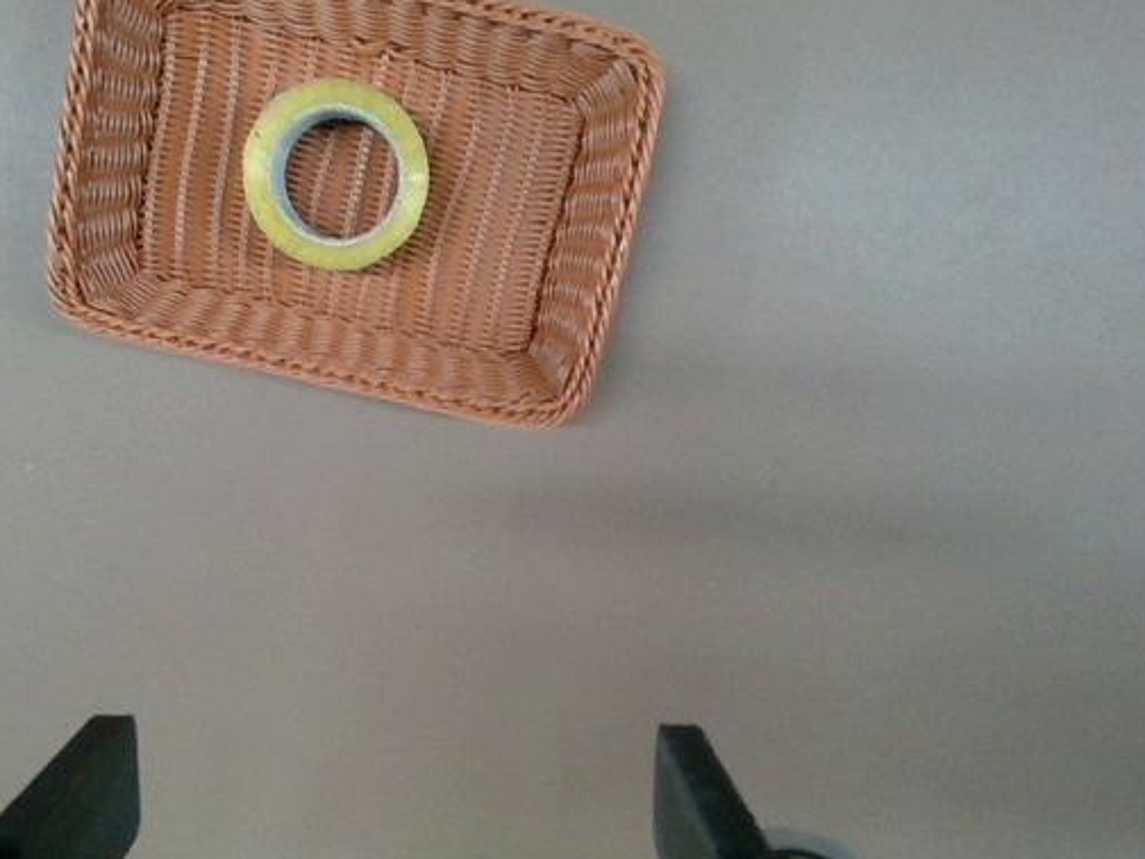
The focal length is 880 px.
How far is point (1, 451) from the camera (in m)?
0.616
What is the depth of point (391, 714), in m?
0.674
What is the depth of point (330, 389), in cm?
61.6
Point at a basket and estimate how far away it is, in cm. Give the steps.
Location: (360, 362)
Edge pixels: (64, 104), (631, 234)
Span in the image = √((631 − 64)² + (234 − 104)²) = 582 px
Real span ≈ 34.7 cm
Distance = focal length × real span ÷ span in the image = 880 × 34.7 ÷ 582 = 52.5 cm
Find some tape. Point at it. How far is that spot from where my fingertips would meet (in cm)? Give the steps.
Where the fingertips would meet: at (399, 772), depth ≈ 16.4 cm
Tape: at (266, 173), depth ≈ 54.1 cm
Ahead = object depth − fingertip depth = 54.1 − 16.4 = 37.7 cm
Right of the fingertips ≈ -10.5 cm
Down from the fingertips ≈ -22.6 cm
Straight-line distance = √(ahead² + right² + down²) = √(37.7² + (-10.5)² + (-22.6)²) = 45.2 cm
